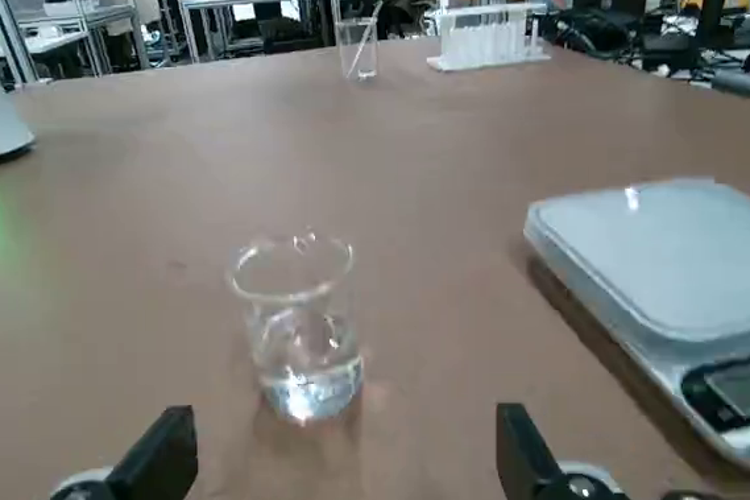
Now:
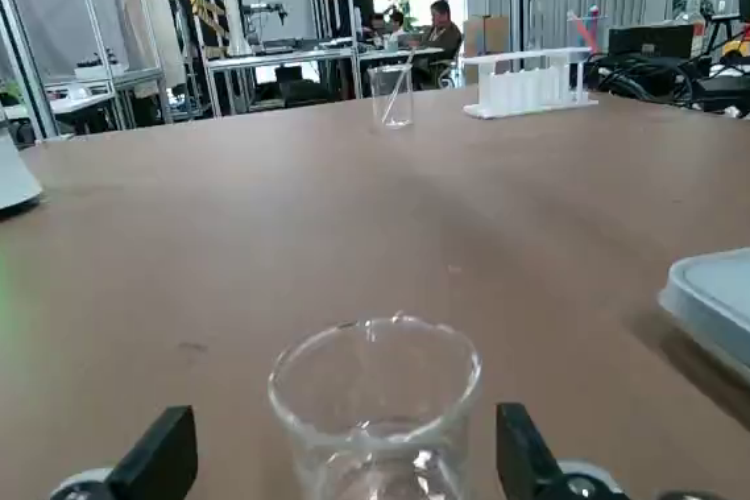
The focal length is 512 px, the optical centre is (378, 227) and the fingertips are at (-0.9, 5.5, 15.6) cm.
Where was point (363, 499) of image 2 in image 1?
[291, 349]
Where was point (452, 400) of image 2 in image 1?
[340, 273]
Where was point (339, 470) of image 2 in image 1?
[278, 333]
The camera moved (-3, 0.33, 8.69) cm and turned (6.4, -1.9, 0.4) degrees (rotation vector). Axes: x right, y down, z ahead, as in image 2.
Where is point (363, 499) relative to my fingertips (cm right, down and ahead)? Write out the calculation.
Match in image 1: (291, 349)
Lens distortion: small
Corrected for the turn = (291, 349) rotated by (-6.4, 1.9, -0.4) degrees = (307, 411)
Shift in y = 411 − 499 = -88 px
Pixels from centre = 411 − 227 = 184 px
Depth = (focal length × move down − pixels from centre × move ahead) / shift = (512 × 0.33 − 184 × 8.69) / (-88) = (168.96 − 1598.96) / (-88) = -1430 / (-88) = 16.2 cm
Right of the camera = (x − centre x) × depth / focal length = (363 − 378) × 16.2 / 512 = -0.5 cm
Down from the camera = (y − centre y) × depth / focal length = (499 − 227) × 16.2 / 512 = 8.6 cm
From the fingertips = (right, down, depth) − fingertips = (-0.5, 8.6, 16.2) − (-0.9, 5.5, 15.6) = (0.4, 3.1, 0.6) cm
Between the fingers? no
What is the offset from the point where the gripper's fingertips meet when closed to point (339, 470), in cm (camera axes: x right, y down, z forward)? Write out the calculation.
Match in image 1: (278, 333)
Lens distortion: small
Corrected for the turn = (278, 333) rotated by (-6.4, 1.9, -0.4) degrees = (294, 394)
Shift in y = 394 − 470 = -76 px
Pixels from centre = 394 − 227 = 167 px
Depth = (focal length × move down − pixels from centre × move ahead) / shift = (512 × 0.33 − 167 × 8.69) / (-76) = (168.96 − 1451.23) / (-76) = -1282.27 / (-76) = 16.9 cm
Right of the camera = (x − centre x) × depth / focal length = (339 − 378) × 16.9 / 512 = -1.3 cm
Down from the camera = (y − centre y) × depth / focal length = (470 − 227) × 16.9 / 512 = 8.0 cm
From the fingertips = (right, down, depth) − fingertips = (-1.3, 8.0, 16.9) − (-0.9, 5.5, 15.6) = (-0.4, 2.5, 1.3) cm
Between the fingers? no
